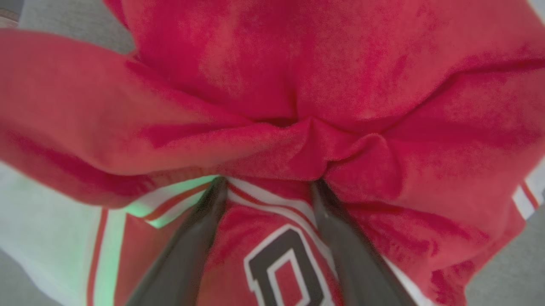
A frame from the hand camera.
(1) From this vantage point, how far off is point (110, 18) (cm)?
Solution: 9.3 cm.
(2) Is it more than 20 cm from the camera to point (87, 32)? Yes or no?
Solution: No.
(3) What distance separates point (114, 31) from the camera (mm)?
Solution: 93 mm.
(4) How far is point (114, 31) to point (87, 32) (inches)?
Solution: 0.6 in.
